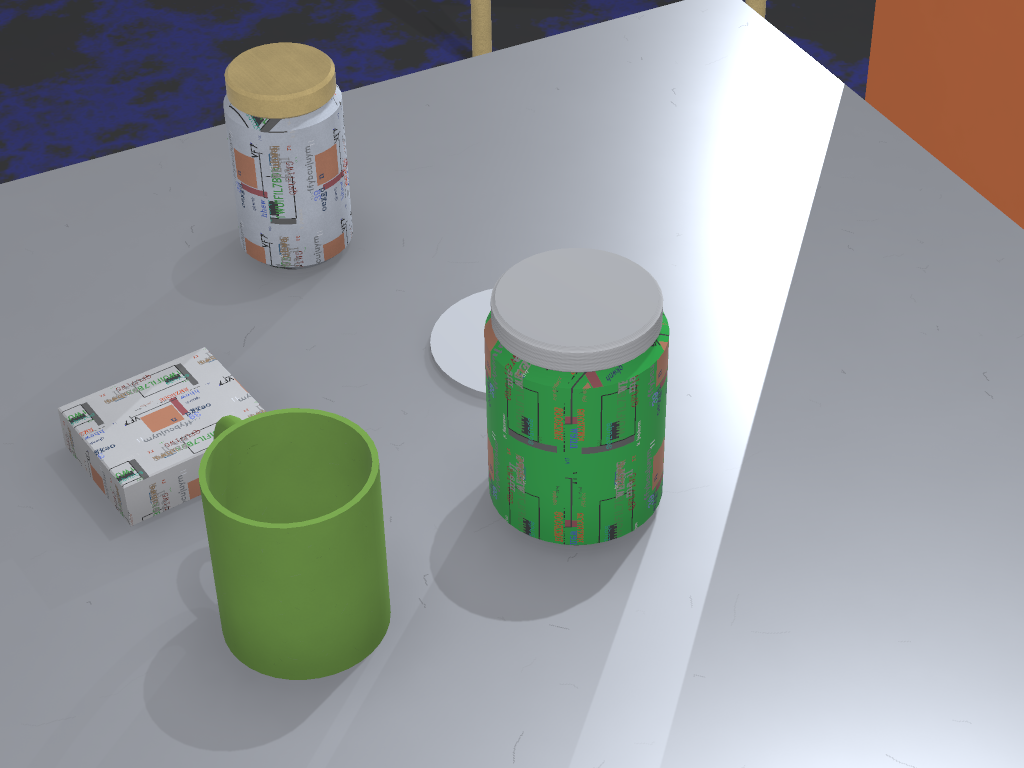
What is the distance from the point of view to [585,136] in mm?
1268

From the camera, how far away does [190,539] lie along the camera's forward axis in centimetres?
99.1

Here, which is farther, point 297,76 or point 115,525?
point 297,76

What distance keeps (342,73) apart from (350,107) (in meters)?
1.59

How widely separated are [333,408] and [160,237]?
19.5 centimetres

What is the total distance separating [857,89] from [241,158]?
182.2 cm

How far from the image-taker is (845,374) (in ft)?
3.55

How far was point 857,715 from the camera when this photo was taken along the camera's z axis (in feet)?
2.94

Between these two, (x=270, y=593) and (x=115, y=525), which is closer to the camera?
(x=270, y=593)

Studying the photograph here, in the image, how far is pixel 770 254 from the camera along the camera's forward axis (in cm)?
116.7

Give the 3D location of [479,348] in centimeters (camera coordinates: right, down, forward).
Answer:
(-1.8, -1.9, 109.7)

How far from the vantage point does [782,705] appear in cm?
90.2

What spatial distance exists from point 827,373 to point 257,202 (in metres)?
0.33

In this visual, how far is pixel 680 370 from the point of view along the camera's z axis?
1.09 metres

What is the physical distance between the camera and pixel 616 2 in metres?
3.01

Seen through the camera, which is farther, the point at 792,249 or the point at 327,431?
the point at 792,249

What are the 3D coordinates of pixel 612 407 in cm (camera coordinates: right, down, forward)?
(4.6, 1.1, 92.3)
